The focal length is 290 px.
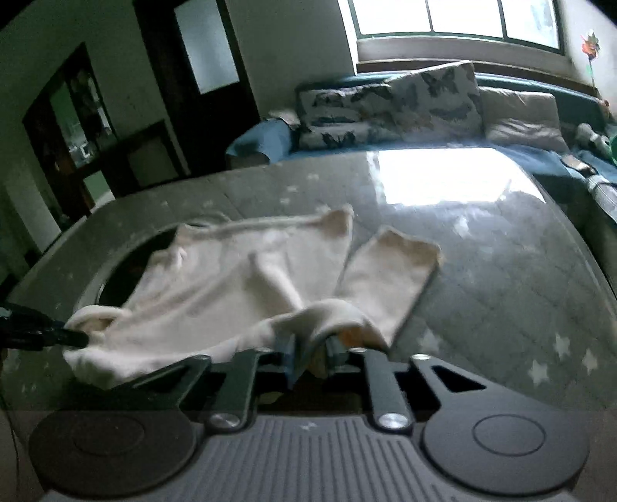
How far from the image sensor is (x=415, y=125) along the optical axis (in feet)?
4.833

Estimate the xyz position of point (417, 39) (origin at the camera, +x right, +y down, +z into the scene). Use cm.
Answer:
(92.0, -192.7, 171.1)

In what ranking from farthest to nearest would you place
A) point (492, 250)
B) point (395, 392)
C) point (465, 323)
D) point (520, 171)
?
point (520, 171)
point (492, 250)
point (465, 323)
point (395, 392)

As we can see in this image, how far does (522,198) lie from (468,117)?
4.600ft

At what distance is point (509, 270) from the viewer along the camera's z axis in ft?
0.853

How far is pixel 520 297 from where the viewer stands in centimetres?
23.1

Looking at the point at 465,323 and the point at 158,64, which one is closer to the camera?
the point at 465,323

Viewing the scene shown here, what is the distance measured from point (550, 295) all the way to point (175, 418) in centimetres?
32.5

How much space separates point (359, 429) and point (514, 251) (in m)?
0.329

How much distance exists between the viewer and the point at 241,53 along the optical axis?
5.513ft

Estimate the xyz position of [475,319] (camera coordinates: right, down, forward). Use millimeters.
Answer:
(157, 47, 233)

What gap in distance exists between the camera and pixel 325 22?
1407 mm

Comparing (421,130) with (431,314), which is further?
(421,130)

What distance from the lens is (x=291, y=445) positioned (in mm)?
49

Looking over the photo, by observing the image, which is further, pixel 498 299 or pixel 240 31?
pixel 240 31

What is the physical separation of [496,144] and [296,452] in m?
1.821

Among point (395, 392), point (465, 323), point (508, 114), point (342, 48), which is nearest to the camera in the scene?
point (395, 392)

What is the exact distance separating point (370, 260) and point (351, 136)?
57.28 inches

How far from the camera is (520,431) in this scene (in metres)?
0.045

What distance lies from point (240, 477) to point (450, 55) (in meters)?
2.747

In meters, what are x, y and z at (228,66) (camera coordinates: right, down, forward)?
(-0.667, -1.711, 1.924)

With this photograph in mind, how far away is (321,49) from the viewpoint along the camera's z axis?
155.2 cm

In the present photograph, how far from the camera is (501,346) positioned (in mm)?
203
